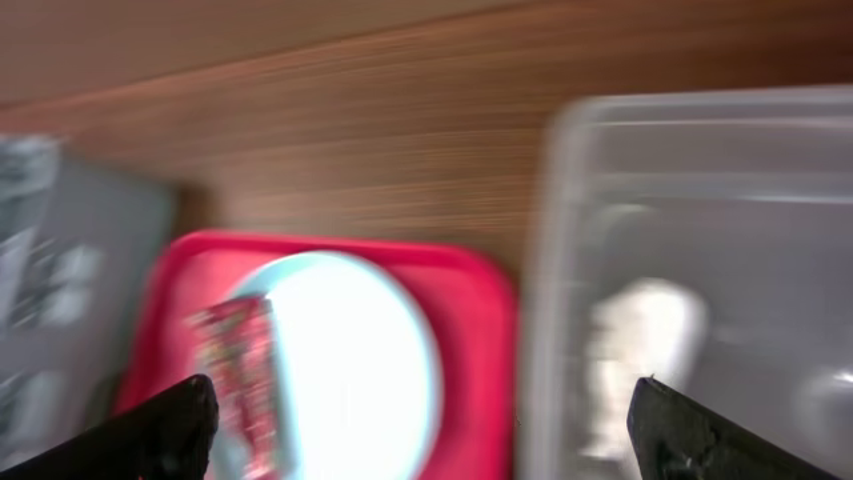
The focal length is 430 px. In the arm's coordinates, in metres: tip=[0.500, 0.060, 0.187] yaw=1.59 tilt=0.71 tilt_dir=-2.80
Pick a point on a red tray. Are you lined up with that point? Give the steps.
Red tray: pixel (460, 291)
Going straight down, the gripper lands at: (501, 364)
Offset right in the image: about -0.027 m
Offset up in the image: about 0.047 m
Image right, in the arm's axes = (cos(yaw), sin(yaw)) = (cos(1.59), sin(1.59)) = (-0.019, 1.000)
Image up, in the arm's axes = (-sin(yaw), cos(yaw)) = (-1.000, -0.019)
Move = offset right * image right + offset up * image up = -0.027 * (-0.019, 1.000) + 0.047 * (-1.000, -0.019) = (-0.046, -0.028) m
Goal = tip + move = (0.500, 0.060) + (-0.046, -0.028) = (0.454, 0.032) m
Distance to move = sqrt((-0.046)^2 + (-0.028)^2) = 0.054 m
Lined up (within 0.02 m)? 0.054 >= 0.02, so no
